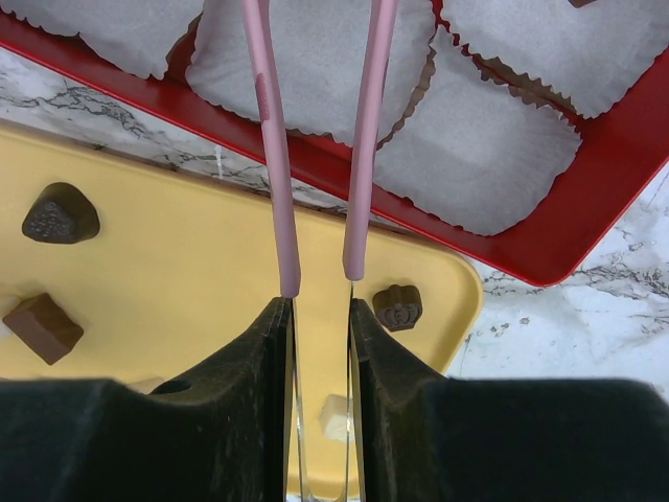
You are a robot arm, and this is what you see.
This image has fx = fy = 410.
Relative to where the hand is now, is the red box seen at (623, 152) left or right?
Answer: Right.
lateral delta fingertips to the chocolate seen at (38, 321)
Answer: 15 cm left.
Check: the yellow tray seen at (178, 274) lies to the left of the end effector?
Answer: Yes.
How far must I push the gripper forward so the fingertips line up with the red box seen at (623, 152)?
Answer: Roughly 5 cm.
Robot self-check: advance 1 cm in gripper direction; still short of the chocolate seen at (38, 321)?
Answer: Yes.
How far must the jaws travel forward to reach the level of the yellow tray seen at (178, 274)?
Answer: Roughly 6 cm.
